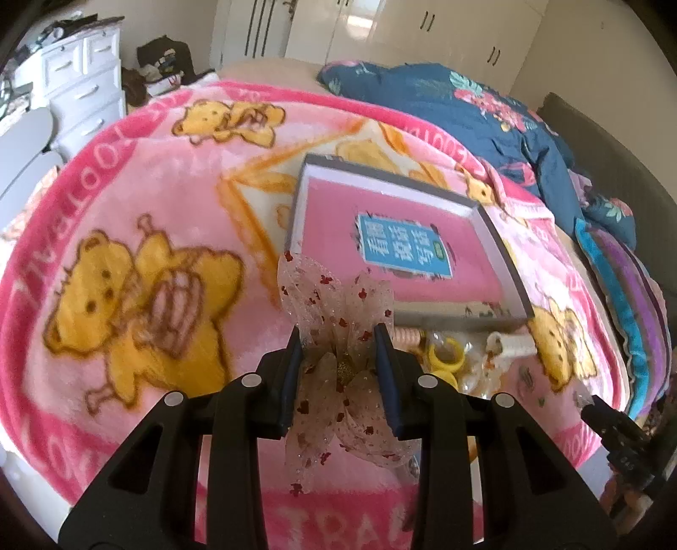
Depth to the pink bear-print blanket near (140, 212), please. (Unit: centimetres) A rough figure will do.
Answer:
23
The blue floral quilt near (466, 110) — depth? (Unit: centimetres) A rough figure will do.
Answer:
50
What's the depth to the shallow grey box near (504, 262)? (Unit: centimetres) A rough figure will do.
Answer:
33
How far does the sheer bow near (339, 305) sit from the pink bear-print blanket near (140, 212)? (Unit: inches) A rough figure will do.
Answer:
11
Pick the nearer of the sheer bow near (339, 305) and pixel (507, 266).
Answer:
sheer bow near (339, 305)
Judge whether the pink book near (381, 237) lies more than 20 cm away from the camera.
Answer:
yes
